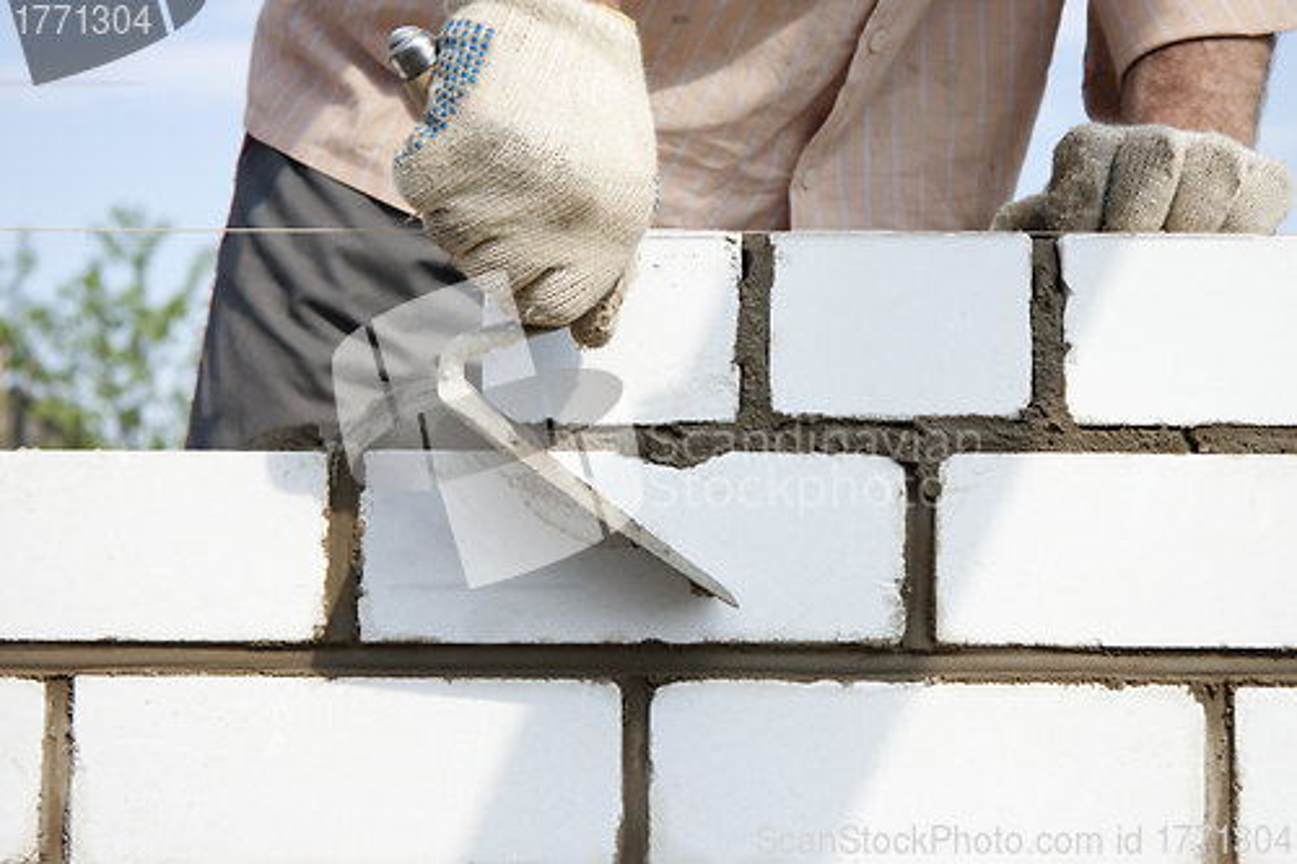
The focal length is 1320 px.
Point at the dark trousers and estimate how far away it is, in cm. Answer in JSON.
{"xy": [299, 297], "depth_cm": 73.9}
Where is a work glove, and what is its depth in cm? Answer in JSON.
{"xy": [1155, 185], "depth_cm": 61.7}
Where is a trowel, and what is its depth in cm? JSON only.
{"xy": [509, 333], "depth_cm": 58.4}
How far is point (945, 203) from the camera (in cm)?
79.1
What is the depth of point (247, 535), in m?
0.631
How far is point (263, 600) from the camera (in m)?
0.630
